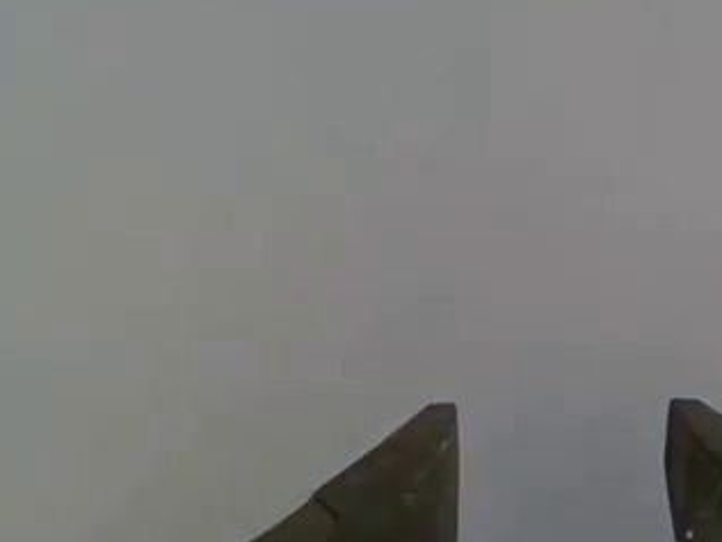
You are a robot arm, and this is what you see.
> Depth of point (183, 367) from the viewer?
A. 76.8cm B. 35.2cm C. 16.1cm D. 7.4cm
C. 16.1cm
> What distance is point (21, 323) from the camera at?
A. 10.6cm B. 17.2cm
B. 17.2cm
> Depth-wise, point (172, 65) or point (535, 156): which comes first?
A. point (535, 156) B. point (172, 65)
A. point (535, 156)
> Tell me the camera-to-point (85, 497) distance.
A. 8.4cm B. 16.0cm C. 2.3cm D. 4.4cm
B. 16.0cm
